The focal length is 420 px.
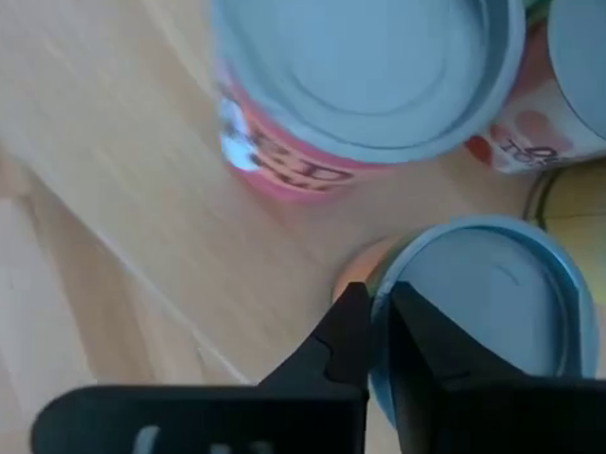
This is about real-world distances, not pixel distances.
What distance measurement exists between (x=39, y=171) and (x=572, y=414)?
169 mm

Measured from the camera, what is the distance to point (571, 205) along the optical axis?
0.516ft

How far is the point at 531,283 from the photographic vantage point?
0.112 metres

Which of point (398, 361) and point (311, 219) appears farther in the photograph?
point (311, 219)

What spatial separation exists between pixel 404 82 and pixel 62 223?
267mm

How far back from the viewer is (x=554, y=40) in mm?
121

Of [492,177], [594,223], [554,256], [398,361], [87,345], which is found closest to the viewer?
[398,361]

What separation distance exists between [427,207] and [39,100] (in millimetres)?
151

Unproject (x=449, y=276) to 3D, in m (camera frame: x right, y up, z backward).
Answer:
(0.039, -0.013, -0.109)

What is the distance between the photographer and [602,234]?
0.144 m

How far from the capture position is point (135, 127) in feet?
0.521

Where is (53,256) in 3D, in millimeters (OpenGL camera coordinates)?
(-162, -20, -284)

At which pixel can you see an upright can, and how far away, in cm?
(487, 313), 11.0 cm

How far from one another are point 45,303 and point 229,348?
0.183m

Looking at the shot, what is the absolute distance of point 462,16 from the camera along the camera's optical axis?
0.322ft

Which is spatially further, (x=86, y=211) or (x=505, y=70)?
(x=86, y=211)

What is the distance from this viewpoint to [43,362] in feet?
0.915

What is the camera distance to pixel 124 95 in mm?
159
